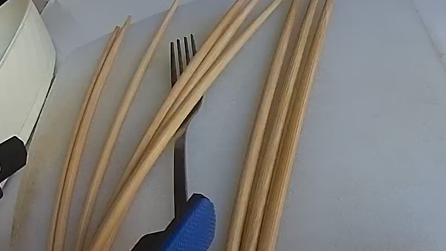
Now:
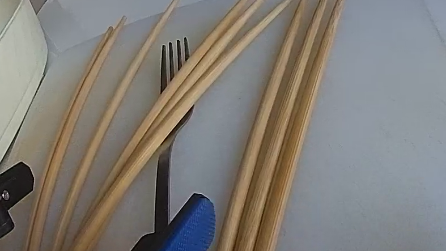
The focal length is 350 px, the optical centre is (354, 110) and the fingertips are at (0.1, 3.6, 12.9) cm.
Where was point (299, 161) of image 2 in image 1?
[298, 143]
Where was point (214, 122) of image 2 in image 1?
[222, 111]
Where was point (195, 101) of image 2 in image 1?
[203, 92]
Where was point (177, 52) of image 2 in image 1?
[185, 48]
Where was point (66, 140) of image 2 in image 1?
[83, 135]
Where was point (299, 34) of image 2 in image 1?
[295, 28]
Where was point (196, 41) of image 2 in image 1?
[202, 37]
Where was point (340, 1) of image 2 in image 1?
out of view
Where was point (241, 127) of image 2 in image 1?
[246, 115]
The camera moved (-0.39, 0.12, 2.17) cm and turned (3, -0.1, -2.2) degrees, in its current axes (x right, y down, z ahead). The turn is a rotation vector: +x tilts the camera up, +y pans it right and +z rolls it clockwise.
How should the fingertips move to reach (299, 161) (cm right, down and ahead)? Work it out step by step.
Same point in image 1: (298, 143)
Lens distortion: small
Without the rotation = (298, 143) rotated by (-3, 0.1, 2.2) degrees = (297, 159)
Disparity in x = 297 − 299 = -2 px, too small to triangulate
Estimated depth ≈ 15.4 cm
Right of the camera = (x − centre x) × depth / focal length = (299 − 354) × 15.4 / 350 = -2.4 cm
Down from the camera = (y − centre y) × depth / focal length = (161 − 110) × 15.4 / 350 = 2.2 cm
From the fingertips = (right, down, depth) − fingertips = (-2.4, 2.2, 15.4) − (0.1, 3.6, 12.9) = (-2.5, -1.4, 2.5) cm
Between the fingers? no
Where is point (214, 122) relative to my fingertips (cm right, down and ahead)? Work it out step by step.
Same point in image 1: (222, 111)
Lens distortion: small
Without the rotation = (222, 111) rotated by (-3, 0.1, 2.2) degrees = (222, 124)
Disparity in x = 222 − 214 = 8 px, too small to triangulate
Estimated depth ≈ 17.1 cm
Right of the camera ≈ -7.2 cm
Down from the camera ≈ 0.7 cm
From the fingertips = (right, down, depth) − fingertips = (-7.2, 0.7, 17.1) − (0.1, 3.6, 12.9) = (-7.3, -2.9, 4.2) cm
Between the fingers? no
